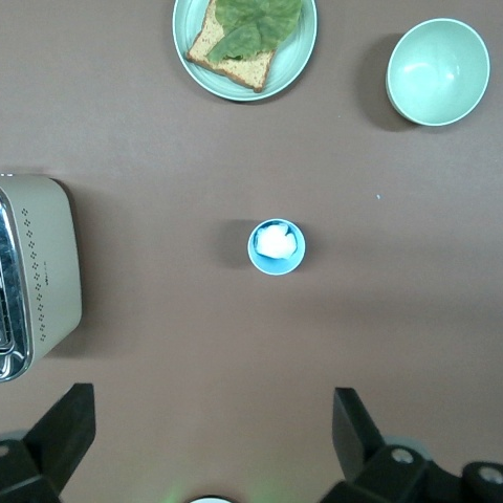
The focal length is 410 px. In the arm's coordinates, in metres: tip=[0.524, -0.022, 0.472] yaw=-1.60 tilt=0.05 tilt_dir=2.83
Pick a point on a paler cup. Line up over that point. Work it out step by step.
Paler cup: at (276, 247)
Spot straight below the gripper: (237, 254)
Error right in the image: about 0.056 m
Error up in the image: about 0.016 m
Image right, in the arm's axes = (cos(yaw), sin(yaw)) = (cos(-1.60), sin(-1.60)) = (-0.029, -1.000)
Image up, in the arm's axes = (-sin(yaw), cos(yaw)) = (1.000, -0.029)
Move = error right * image right + error up * image up = 0.056 * (-0.029, -1.000) + 0.016 * (1.000, -0.029) = (0.014, -0.056) m
New position = tip + move = (0.524, -0.022) + (0.014, -0.056) = (0.538, -0.078) m
Distance to move = sqrt(0.014^2 + (-0.056)^2) = 0.058 m
Already lined up (within 0.02 m)? 0.058 >= 0.02, so no
